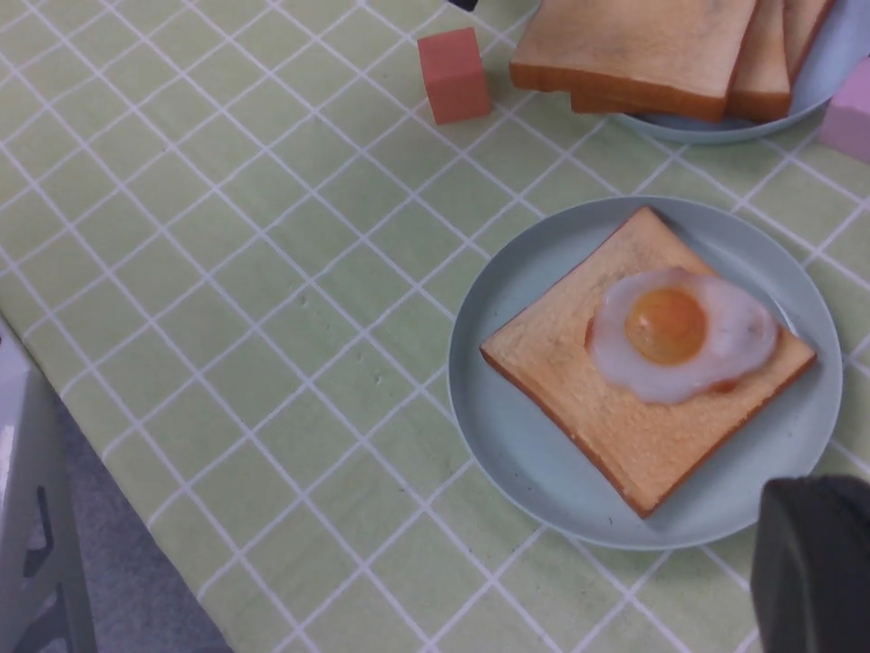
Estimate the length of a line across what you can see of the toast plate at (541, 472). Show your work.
Real size ≈ 18.4 cm
Opposite edges: (507, 496), (780, 246)
Apparent size = √((780 - 507)² + (496 - 246)²) = 370 px
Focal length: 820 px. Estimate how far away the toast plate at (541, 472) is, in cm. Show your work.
Distance from the camera = focal length × real size / apparent size = 820 × 18.4 / 370 = 40.8 cm
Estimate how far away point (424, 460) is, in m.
0.407
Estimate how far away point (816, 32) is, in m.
0.479
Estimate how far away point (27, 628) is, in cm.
48.9
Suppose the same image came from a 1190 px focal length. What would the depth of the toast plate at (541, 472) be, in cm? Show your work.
Distance from the camera = focal length × real size / apparent size = 1190 × 18.4 / 370 = 59.2 cm
